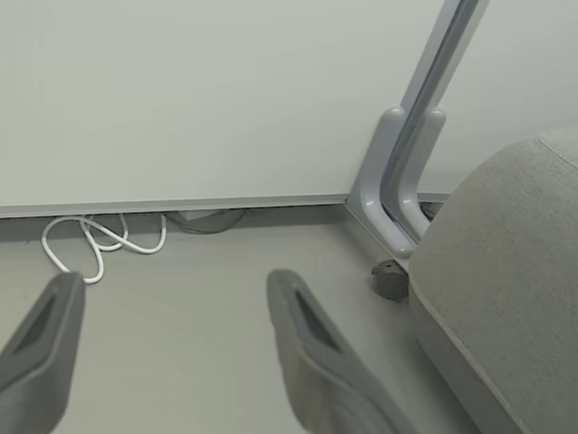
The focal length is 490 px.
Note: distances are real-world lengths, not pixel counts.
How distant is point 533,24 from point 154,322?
70.1 centimetres

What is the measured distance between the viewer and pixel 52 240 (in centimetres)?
70.2

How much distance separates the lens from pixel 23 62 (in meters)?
0.528

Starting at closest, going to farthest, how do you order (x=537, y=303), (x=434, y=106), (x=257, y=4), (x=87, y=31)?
1. (x=537, y=303)
2. (x=87, y=31)
3. (x=257, y=4)
4. (x=434, y=106)

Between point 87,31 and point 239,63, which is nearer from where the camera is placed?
point 87,31

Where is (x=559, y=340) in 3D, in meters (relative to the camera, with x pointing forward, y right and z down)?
(0.474, 0.238, 0.111)

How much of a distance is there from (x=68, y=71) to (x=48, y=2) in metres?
0.079

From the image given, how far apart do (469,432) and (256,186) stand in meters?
0.445

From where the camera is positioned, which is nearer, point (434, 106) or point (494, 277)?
point (494, 277)

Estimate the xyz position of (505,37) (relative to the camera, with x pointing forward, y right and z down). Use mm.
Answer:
(799, 313, -262)

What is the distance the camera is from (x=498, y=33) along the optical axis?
31.05 inches

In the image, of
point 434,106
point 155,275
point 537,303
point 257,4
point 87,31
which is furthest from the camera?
point 434,106

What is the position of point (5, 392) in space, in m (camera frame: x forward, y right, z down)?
(0.065, -0.042, 0.026)

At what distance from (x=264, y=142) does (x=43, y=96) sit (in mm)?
319

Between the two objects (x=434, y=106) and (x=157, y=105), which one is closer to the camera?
(x=157, y=105)

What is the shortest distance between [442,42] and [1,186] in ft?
2.149

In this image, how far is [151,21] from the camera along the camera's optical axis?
0.567 meters

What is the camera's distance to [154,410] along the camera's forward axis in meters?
0.526

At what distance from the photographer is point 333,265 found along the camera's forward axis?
83.3cm

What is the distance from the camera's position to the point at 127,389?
53.7cm

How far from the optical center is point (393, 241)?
32.17 inches

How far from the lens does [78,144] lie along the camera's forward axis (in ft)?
2.019

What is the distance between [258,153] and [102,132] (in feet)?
0.780
